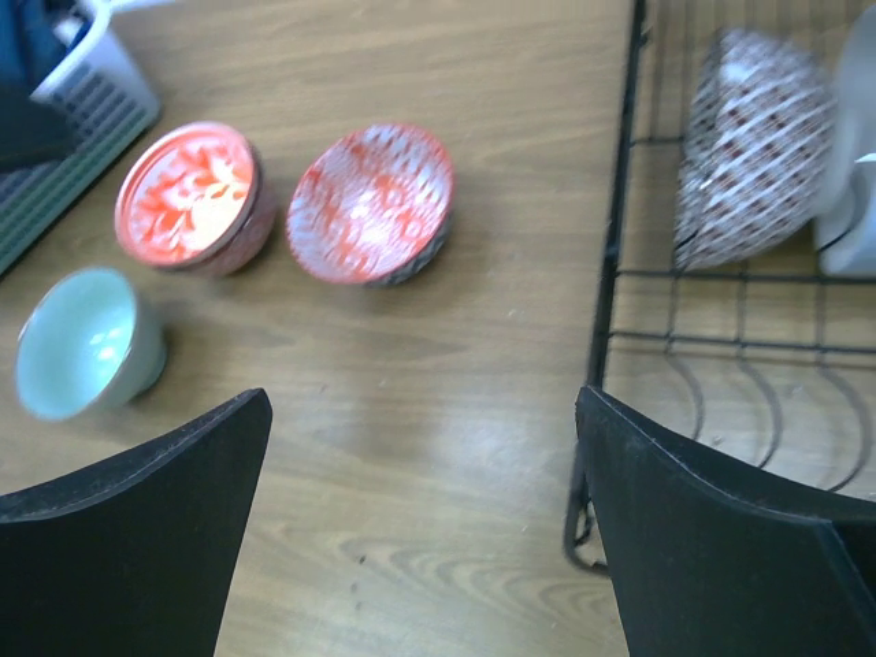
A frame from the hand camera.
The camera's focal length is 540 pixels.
Operator: how far sideways is the mint green bowl at (92, 349) from the tool tip
Robot: 275 mm left.
Operator: how far sideways is the red-orange floral bowl at (196, 205) from the tool tip
Robot: 193 mm left.
Operator: how far sideways is the dish rack at (746, 356) from the tool tip
Robot: 175 mm right.
Operator: If the end effector travels 100 mm straight along where it's pointed, does it stop short of the mint green bowl at (92, 349)?
Robot: Yes.
Operator: Given the gripper's current pointing direction, how far ahead of the fingertips is the red-orange floral bowl at (196, 205)?
Robot: 281 mm.
